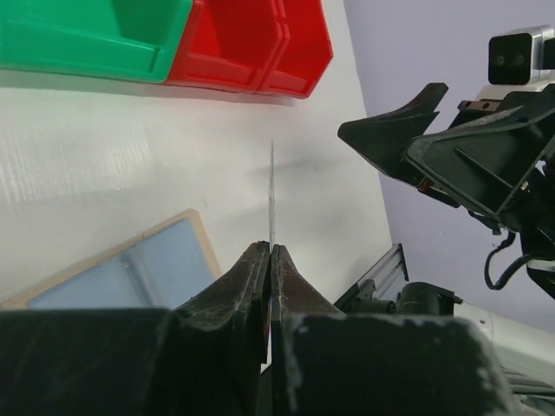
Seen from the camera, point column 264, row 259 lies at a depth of 11.9 cm.
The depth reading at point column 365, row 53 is 74.0 cm.
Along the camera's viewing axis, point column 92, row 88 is 25.2 cm out.
